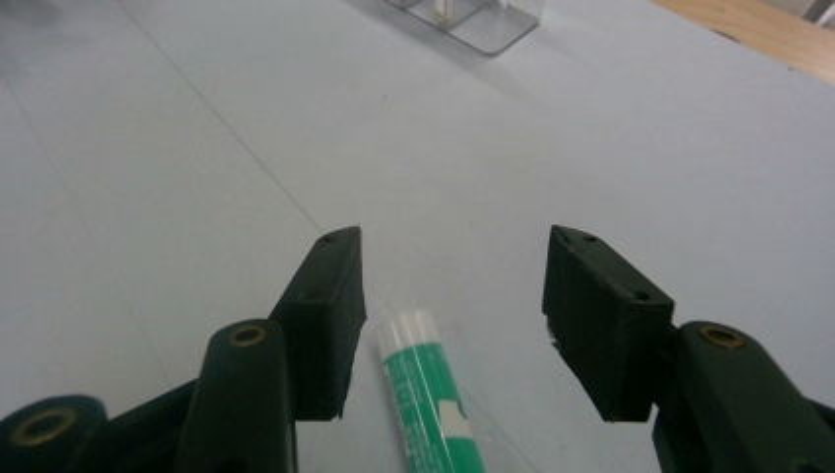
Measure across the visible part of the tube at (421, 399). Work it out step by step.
Actual size ≈ 2.2 cm
Edges: (397, 408), (455, 388)
Size in pixels = sqrt((455 - 397)^2 + (408 - 388)^2) = 61 px
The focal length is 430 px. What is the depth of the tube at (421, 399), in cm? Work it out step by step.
Depth = focal length * actual size / size in pixels = 430 * 2.2 / 61 = 15.5 cm
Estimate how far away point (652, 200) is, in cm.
22.5
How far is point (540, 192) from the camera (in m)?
0.229
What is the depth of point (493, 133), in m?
0.251
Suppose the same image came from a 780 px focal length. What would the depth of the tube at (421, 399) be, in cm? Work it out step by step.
Depth = focal length * actual size / size in pixels = 780 * 2.2 / 61 = 28.1 cm
